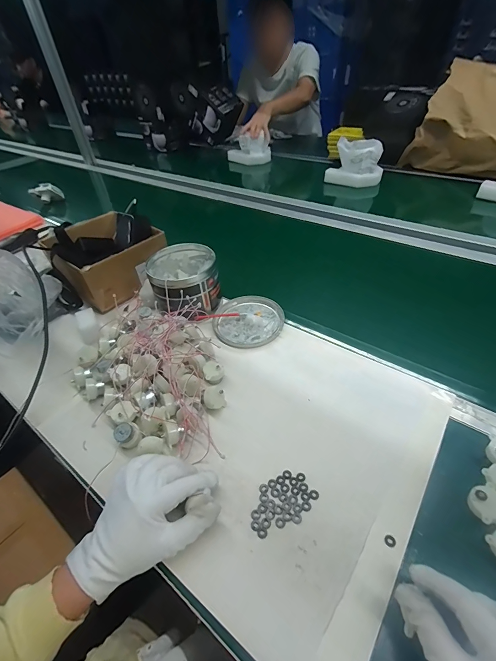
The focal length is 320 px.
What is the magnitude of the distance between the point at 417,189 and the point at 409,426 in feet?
3.310

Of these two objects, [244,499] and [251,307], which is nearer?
[244,499]

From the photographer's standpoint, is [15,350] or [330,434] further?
[15,350]

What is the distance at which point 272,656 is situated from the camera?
0.895ft

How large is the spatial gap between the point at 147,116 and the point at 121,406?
1.602 m

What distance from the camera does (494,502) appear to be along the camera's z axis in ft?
1.057

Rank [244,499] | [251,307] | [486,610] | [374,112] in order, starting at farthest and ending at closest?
[374,112] → [251,307] → [244,499] → [486,610]

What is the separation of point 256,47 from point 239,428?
6.338 ft

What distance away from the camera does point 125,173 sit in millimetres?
1421

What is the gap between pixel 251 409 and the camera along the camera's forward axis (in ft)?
1.507

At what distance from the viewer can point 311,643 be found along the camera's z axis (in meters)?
0.278

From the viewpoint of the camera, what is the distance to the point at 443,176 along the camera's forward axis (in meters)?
1.063

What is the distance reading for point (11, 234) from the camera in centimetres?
88.6

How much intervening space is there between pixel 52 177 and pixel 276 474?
5.652 ft

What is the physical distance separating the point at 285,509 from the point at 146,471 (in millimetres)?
163

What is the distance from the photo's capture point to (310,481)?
37.6 centimetres

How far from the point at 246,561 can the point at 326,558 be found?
0.081 metres

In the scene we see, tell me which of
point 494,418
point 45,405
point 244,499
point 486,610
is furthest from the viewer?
point 45,405

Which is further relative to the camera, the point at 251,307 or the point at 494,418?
the point at 251,307

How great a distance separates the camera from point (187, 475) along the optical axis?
354mm

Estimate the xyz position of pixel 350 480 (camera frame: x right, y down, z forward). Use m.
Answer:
(0.121, 0.177, 0.373)

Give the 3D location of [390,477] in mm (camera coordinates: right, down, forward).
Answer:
(167, 173, 373)

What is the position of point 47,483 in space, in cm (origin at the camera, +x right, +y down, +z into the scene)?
(-44.6, 34.0, 70.4)
